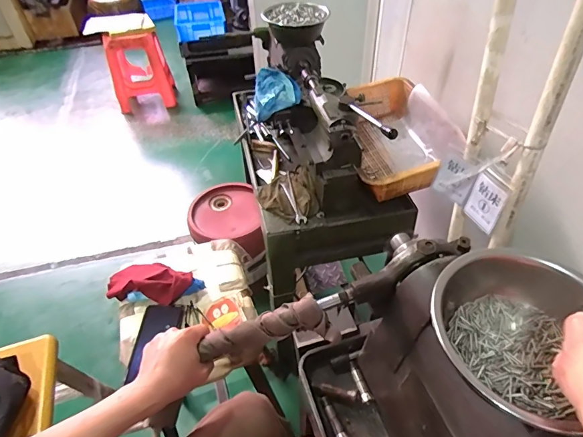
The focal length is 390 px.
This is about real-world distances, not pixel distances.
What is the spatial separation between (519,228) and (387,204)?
0.988 ft

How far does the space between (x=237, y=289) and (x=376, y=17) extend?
127.7 centimetres

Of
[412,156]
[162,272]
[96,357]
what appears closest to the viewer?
[162,272]

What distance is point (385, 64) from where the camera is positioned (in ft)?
5.070

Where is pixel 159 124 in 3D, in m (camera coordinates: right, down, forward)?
(-0.926, -0.661, 2.762)

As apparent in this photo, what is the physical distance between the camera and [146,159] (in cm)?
266.5

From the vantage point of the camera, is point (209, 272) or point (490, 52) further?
point (209, 272)

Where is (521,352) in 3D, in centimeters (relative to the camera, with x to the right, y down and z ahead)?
(23.5, 13.7, 38.9)

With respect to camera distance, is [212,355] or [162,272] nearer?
[212,355]

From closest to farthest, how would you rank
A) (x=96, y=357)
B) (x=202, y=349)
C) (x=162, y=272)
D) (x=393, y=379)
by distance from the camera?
(x=202, y=349)
(x=393, y=379)
(x=162, y=272)
(x=96, y=357)

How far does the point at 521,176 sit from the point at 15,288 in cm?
192.7

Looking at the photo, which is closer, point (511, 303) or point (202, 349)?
point (511, 303)

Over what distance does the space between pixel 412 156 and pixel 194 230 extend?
2.641 ft

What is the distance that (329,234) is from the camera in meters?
0.911

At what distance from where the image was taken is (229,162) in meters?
2.279

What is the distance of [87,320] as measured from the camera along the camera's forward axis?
5.203 ft

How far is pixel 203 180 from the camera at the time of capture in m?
2.328

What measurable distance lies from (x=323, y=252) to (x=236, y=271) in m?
0.225

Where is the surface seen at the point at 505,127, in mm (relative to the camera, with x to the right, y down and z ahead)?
(316, -135, 562)

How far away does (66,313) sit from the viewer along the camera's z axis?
1.605 metres

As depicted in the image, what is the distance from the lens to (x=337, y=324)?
712mm

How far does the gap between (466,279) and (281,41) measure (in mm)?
821

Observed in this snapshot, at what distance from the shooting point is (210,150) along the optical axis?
2348 millimetres
